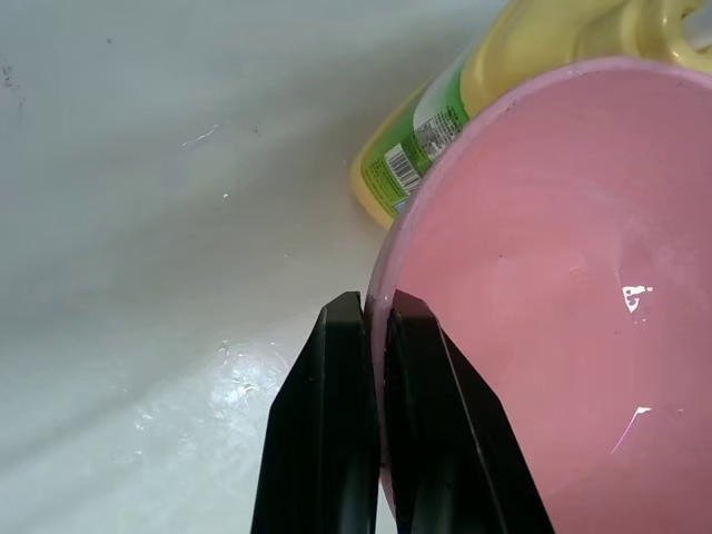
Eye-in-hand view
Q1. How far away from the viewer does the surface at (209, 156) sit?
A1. Maybe 24.0 cm.

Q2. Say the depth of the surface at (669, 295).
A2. Roughly 14.9 cm from the viewpoint.

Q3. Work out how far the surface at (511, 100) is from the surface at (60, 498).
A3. That's roughly 24.0 cm.

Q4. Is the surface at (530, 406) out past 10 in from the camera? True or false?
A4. false

